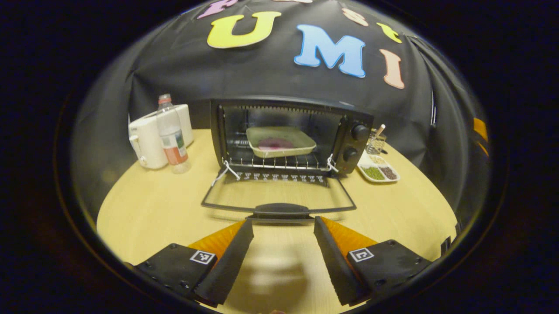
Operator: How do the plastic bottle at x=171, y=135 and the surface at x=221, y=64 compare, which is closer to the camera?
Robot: I'd say the plastic bottle at x=171, y=135.
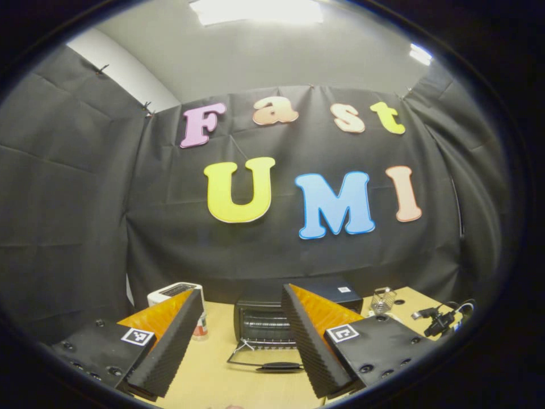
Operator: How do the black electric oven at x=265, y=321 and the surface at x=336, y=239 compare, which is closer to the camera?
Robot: I'd say the black electric oven at x=265, y=321.
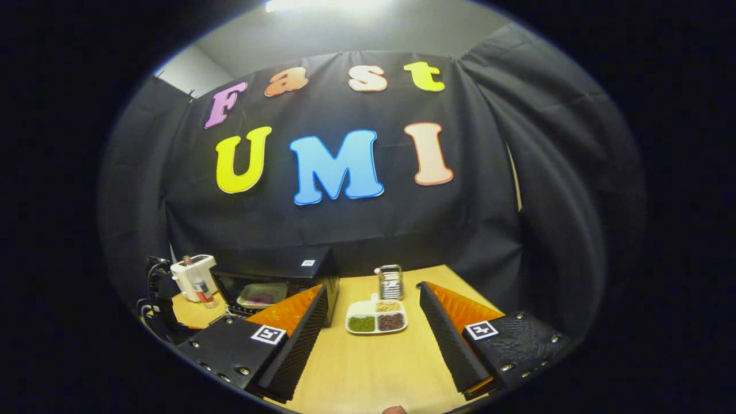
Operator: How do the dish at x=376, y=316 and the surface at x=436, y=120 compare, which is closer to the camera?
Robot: I'd say the dish at x=376, y=316.
